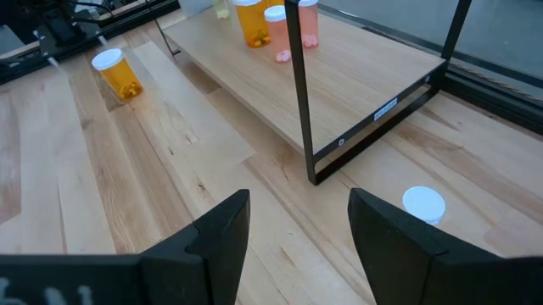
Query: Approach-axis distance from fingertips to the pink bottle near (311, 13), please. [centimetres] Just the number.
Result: 27.4
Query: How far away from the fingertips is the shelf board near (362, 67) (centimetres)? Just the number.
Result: 25.7
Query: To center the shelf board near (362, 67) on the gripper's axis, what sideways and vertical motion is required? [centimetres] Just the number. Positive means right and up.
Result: (+9.0, +3.7)
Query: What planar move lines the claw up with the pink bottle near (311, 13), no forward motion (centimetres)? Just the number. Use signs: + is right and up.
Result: (+3.3, +9.8)
